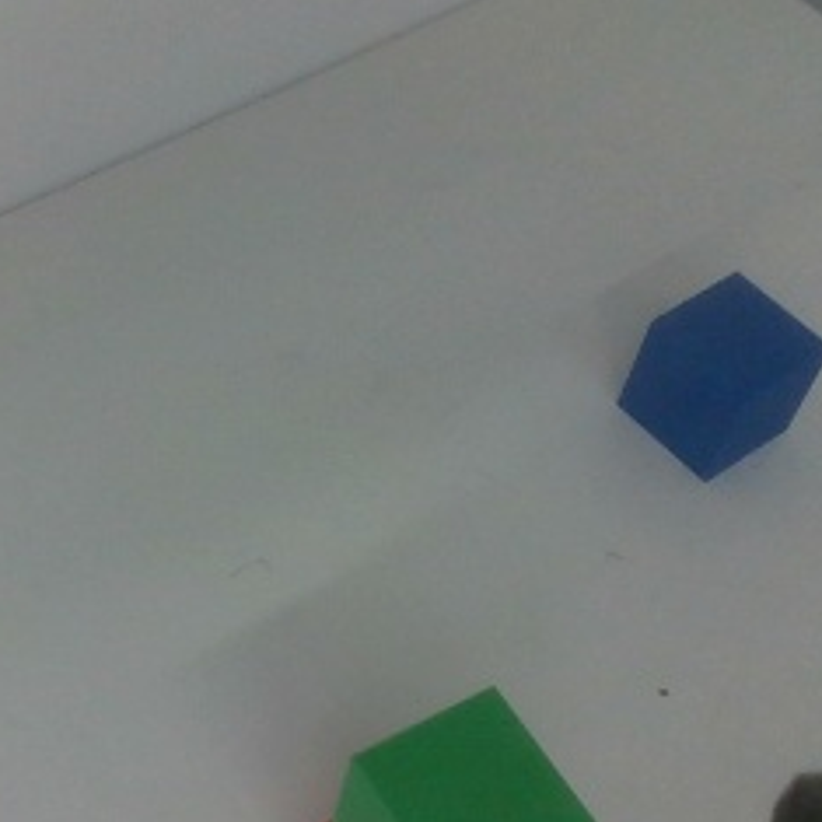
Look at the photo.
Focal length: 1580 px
Q1. Which way sideways should the blue cube @ (725, 369) move so that it sits halfway across the photo horizontally?
A1. Left

Q2. Is the blue cube @ (725, 369) too wide for a parallel gripper with a 100 millimeters stroke?
A2. No

